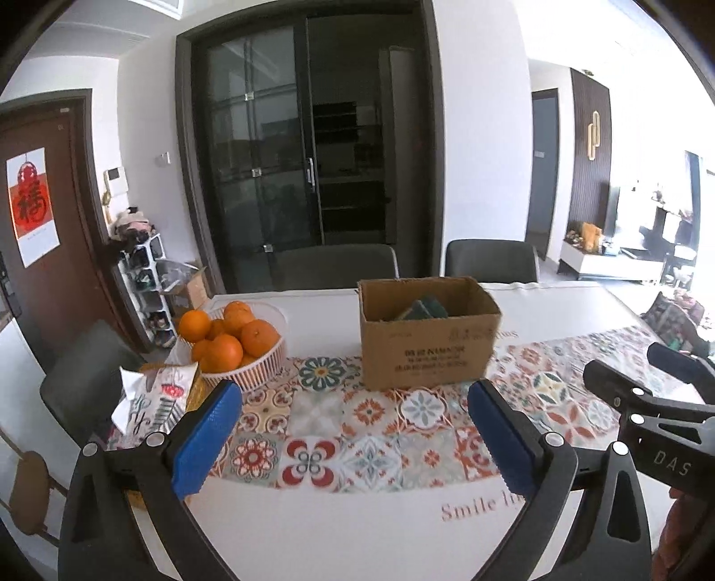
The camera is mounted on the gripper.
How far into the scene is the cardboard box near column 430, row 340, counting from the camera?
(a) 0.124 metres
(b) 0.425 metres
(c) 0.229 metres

b

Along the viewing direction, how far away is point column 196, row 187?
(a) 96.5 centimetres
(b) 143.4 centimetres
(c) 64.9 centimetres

b

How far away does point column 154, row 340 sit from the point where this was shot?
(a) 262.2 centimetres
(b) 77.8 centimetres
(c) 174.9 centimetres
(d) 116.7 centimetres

c

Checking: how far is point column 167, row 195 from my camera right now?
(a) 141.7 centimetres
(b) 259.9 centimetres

a

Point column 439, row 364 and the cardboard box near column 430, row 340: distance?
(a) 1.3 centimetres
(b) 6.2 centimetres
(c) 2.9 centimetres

b

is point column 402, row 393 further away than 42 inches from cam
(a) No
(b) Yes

a

